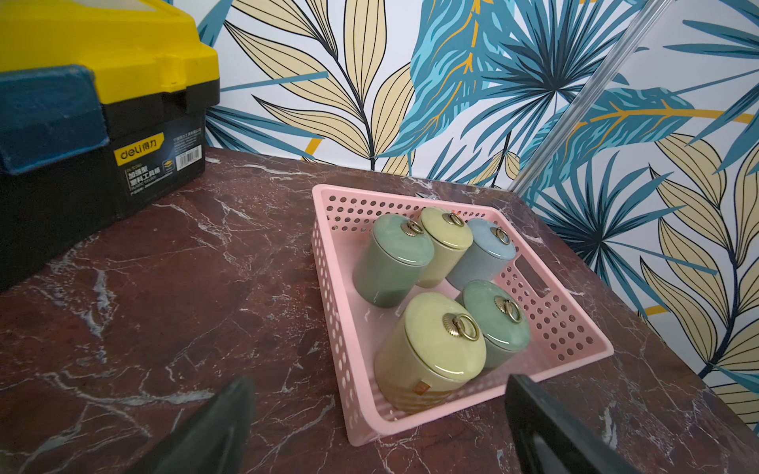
Is the yellow canister at pixel column 446, row 228 within a radius of 180 mm around the gripper fingertips? Yes or no?
=> No.
Left or right of the claw is the yellow-green canister at pixel column 431, row 354? Tell me briefly.
=> The yellow-green canister at pixel column 431, row 354? right.
Estimate how far the blue canister at pixel column 491, row 252 sits to the left or right of the gripper tips. Roughly is fine. Tell me briefly.
=> About 157 mm to the right.
Is the gripper going to be short of the blue canister at pixel column 491, row 252 even after moving 500 mm in the direction it points? Yes or no?
=> No.
Depth to the yellow-green canister at pixel column 431, row 354, please. Roughly is fine. Tell me briefly.
=> I'd estimate 216 mm.
